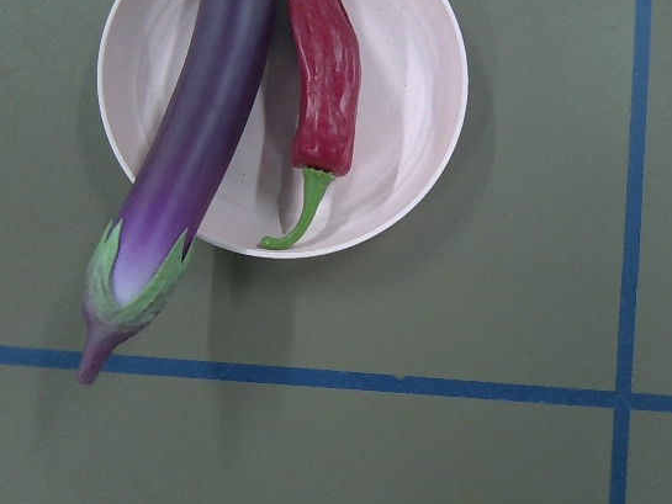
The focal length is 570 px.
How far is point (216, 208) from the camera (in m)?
0.316
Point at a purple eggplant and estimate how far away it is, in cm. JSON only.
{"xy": [141, 255], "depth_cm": 25.6}
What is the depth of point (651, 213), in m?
0.349
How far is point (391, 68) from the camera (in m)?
0.338
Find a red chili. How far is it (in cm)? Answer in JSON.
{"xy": [324, 36], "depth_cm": 30.4}
